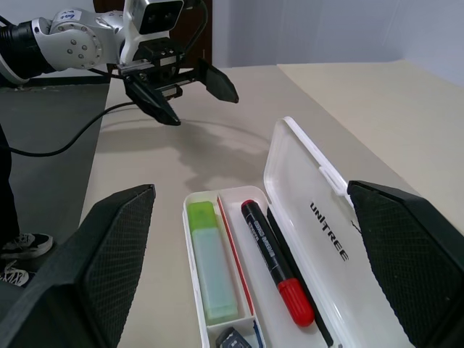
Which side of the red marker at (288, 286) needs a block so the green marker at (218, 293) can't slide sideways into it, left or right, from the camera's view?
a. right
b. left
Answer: b
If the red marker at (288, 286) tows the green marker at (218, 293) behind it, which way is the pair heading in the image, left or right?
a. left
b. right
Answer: b
